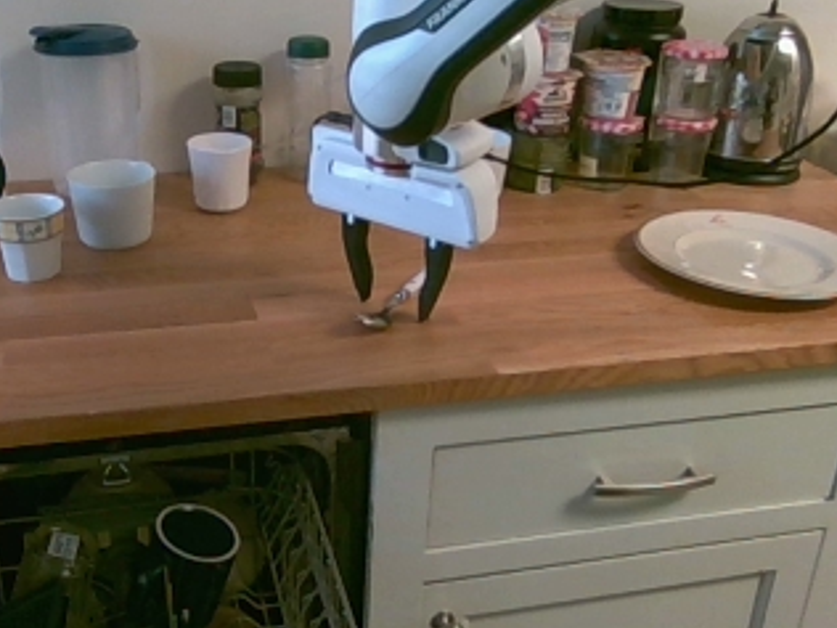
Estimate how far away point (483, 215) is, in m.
0.96
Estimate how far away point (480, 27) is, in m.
0.75
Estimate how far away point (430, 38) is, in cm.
78.1
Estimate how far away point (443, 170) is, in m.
0.94
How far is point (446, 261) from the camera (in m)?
1.02
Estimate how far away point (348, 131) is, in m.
1.03
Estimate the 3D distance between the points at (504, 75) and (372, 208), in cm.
22.0
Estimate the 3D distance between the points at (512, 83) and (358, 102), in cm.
13.1
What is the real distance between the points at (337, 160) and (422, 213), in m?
0.11
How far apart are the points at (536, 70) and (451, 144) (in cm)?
9.8
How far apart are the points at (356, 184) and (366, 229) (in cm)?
5.9
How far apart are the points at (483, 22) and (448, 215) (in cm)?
25.1
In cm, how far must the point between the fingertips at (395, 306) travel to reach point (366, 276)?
4.4
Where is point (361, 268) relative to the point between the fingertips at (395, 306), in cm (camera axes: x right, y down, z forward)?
-3.5, -3.8, 0.3
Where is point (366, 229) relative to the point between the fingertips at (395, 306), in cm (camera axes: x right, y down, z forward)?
-3.1, -7.8, -1.1
